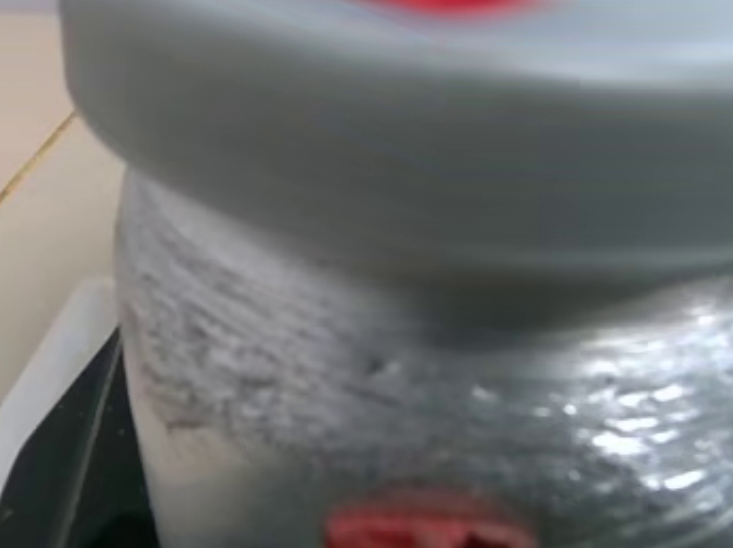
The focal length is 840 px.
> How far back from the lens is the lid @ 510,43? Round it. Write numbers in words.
Five centimetres
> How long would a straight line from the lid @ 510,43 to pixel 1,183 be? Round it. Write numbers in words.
Forty centimetres
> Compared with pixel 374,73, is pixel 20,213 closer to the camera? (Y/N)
N
